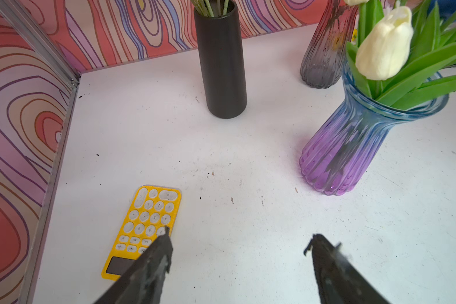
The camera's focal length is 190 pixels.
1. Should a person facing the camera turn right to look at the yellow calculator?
yes
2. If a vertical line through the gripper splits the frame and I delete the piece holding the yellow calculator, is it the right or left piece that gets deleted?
left
